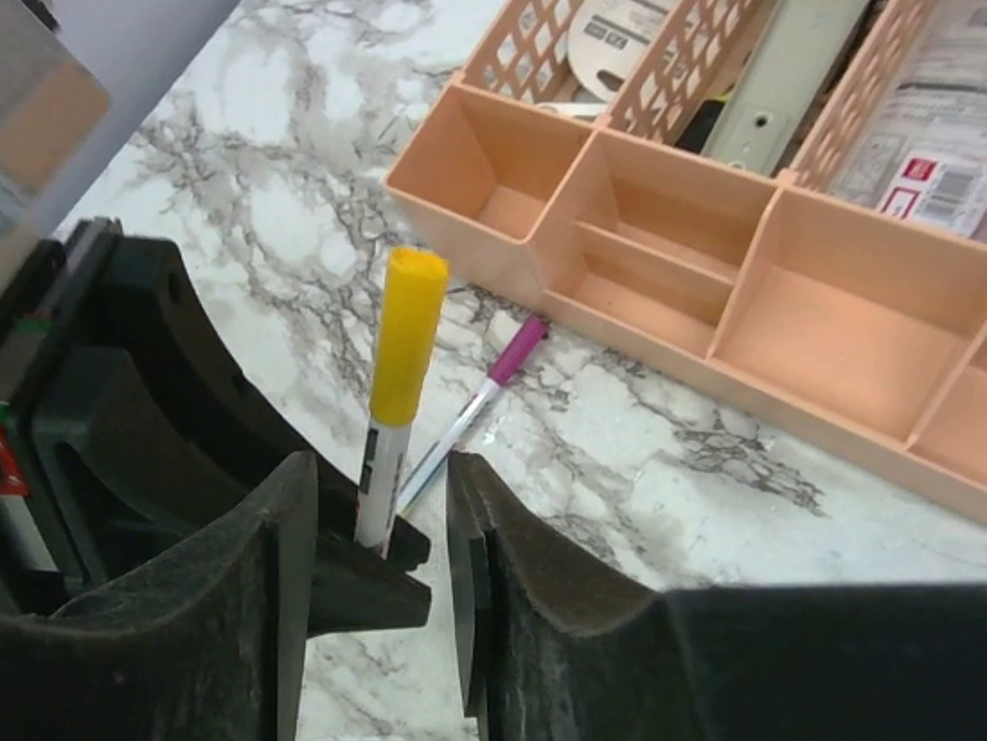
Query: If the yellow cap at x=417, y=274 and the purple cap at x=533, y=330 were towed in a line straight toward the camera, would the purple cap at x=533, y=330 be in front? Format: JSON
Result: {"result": "no"}
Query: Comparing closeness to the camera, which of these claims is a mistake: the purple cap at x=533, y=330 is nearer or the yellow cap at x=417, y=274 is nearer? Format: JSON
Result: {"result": "the purple cap is nearer"}
